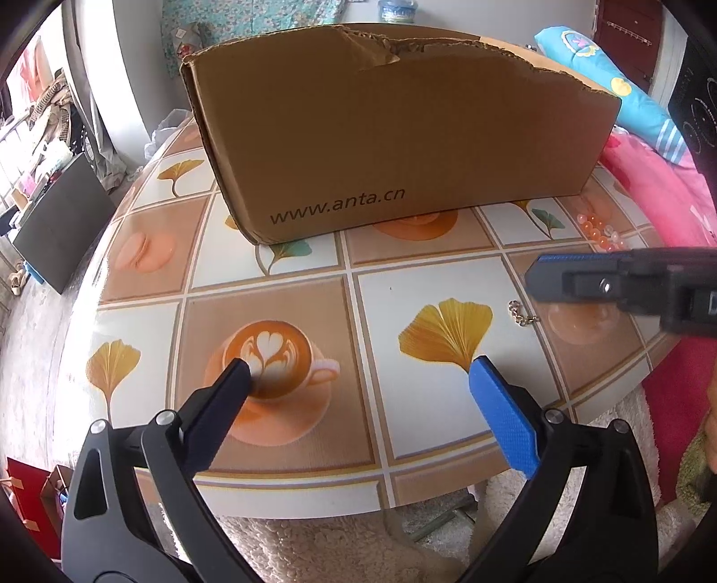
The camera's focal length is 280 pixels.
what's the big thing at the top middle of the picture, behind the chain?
It's a brown cardboard box with a ragged top edge.

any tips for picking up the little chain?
Pinch it gently close to the tabletop, since it's thin and could slip or snag.

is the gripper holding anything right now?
No, the jaws are open with nothing between them.

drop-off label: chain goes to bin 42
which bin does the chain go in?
The chain goes in bin 42.

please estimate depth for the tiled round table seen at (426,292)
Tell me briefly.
The tiled round table seen at (426,292) sits about 0.140 m away.

